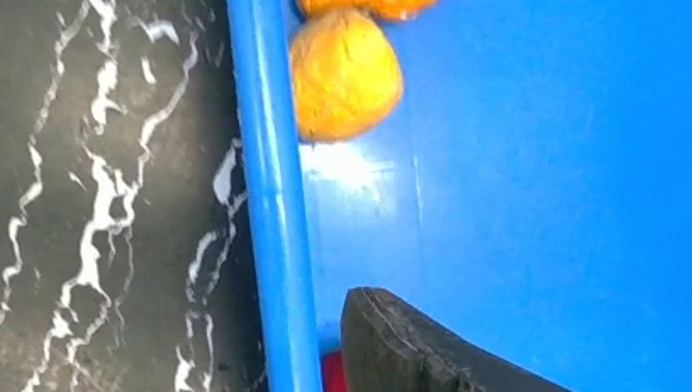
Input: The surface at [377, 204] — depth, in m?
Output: 0.378 m
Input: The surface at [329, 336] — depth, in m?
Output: 0.374 m
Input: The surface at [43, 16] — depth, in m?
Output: 0.332 m
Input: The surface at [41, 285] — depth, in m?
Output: 0.337 m
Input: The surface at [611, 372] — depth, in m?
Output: 0.416 m
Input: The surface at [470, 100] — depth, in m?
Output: 0.388 m
